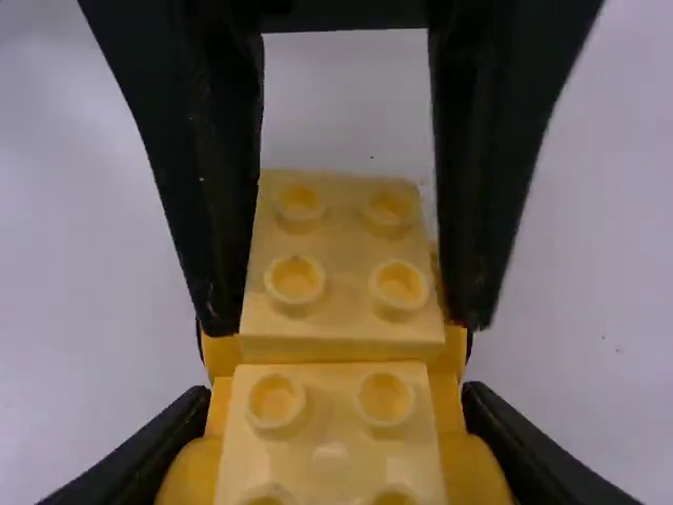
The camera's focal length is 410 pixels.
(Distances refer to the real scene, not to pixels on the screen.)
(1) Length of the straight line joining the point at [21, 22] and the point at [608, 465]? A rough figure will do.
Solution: 0.34 m
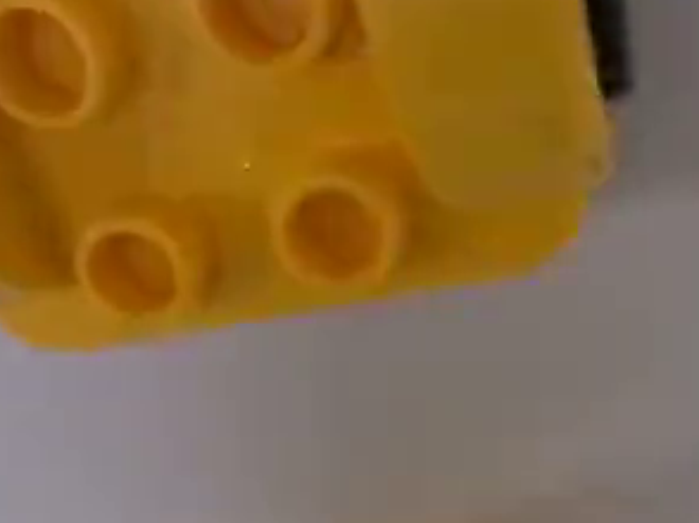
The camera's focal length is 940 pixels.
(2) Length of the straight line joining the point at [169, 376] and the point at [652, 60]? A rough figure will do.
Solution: 0.06 m
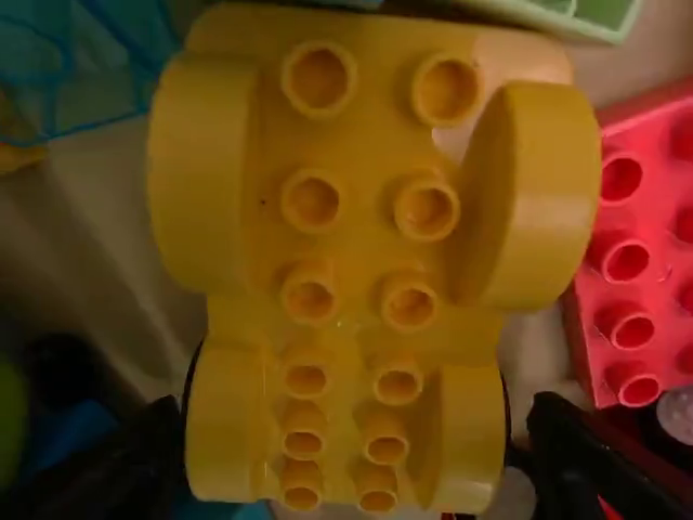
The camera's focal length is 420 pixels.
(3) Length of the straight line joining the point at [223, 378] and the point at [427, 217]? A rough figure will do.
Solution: 0.04 m
